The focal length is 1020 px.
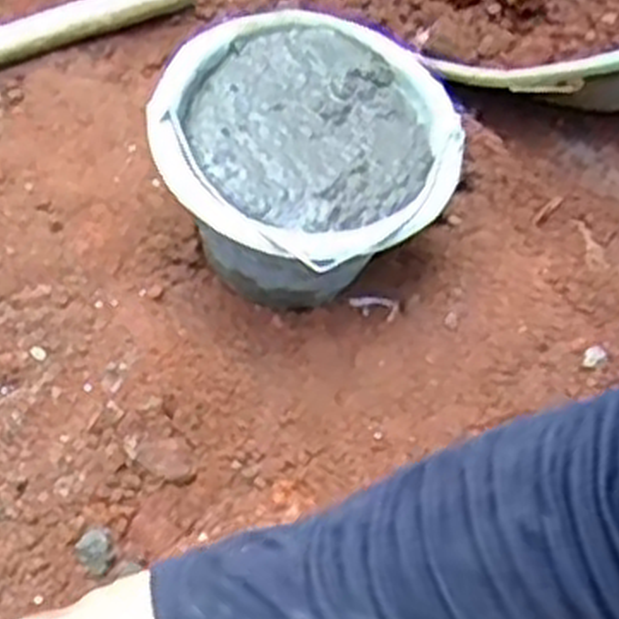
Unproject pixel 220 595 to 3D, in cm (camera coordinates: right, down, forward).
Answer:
(-3.5, 11.4, 39.6)

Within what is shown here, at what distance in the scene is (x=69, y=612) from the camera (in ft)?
1.361

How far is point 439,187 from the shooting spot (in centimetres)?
82.8

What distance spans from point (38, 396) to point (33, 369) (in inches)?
1.21

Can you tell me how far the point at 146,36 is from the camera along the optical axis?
42.61 inches

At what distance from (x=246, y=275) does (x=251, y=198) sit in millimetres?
107

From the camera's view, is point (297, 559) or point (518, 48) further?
point (518, 48)

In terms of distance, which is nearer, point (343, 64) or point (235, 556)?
point (235, 556)

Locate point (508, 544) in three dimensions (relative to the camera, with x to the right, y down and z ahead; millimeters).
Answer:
(70, 83, 358)

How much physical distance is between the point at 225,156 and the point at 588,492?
0.527 m

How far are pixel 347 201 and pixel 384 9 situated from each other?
0.451 m

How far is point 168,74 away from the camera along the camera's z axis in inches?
33.88

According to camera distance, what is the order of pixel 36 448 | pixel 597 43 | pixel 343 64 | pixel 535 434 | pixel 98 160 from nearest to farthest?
pixel 535 434 → pixel 36 448 → pixel 343 64 → pixel 98 160 → pixel 597 43

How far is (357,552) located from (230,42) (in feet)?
1.987

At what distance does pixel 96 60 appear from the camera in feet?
3.474

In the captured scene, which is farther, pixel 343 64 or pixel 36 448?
pixel 343 64

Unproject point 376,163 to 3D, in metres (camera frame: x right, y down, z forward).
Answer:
(0.054, -0.118, 0.838)

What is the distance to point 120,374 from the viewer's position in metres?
0.847

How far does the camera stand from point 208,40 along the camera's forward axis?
0.888 metres

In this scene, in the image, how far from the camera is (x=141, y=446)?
789 millimetres

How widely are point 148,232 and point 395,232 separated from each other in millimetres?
255

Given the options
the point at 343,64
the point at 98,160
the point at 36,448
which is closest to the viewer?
the point at 36,448

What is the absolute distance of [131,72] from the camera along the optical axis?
1063 mm
